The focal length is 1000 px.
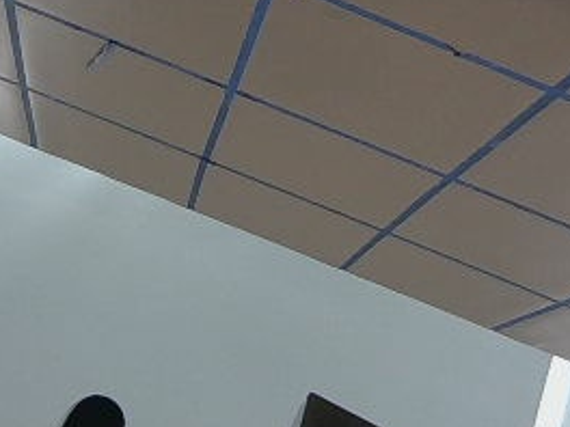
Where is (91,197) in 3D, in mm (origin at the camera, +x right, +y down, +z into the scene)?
(-434, -37, 2228)

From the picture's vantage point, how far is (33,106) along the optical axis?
49.04 inches

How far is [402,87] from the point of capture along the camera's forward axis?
86.7 cm

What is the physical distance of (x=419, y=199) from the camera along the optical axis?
43.46 inches

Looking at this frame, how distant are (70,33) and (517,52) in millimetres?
464

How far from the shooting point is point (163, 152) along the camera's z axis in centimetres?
124.4

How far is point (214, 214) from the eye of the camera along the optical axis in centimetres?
143.1

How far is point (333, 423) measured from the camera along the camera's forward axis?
0.335 metres

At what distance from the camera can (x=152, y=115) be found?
113.9 cm

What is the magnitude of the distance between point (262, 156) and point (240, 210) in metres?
0.228

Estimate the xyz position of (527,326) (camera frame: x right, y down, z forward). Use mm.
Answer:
(344, 160, 1437)

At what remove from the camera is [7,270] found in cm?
220.4

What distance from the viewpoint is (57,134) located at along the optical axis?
52.48 inches

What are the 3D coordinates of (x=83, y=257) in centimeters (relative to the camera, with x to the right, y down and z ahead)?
(-45.0, 9.8, 221.4)
